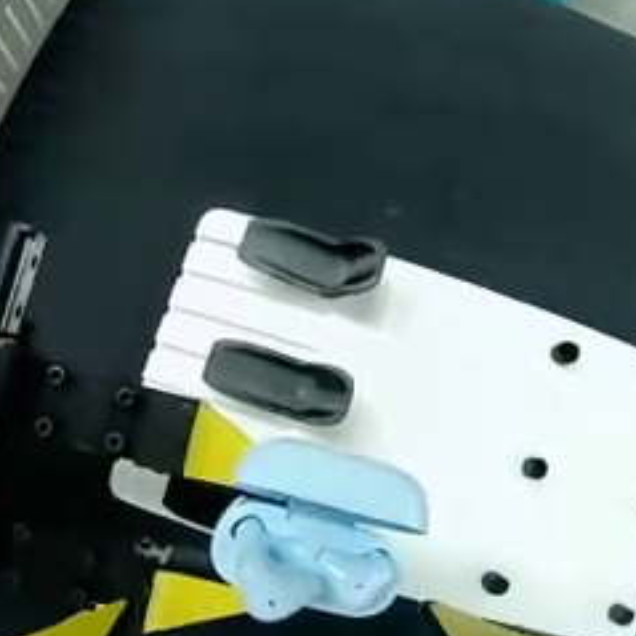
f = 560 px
**Question:** open gripper how much for the case at (x=307, y=538)? Tell me briefly.
**Answer:** 4.4 cm, roughly.

**Question:** What's the depth of the case at (x=307, y=538) in this frame? Answer in a sentence.
**Answer:** That's 13.3 cm.

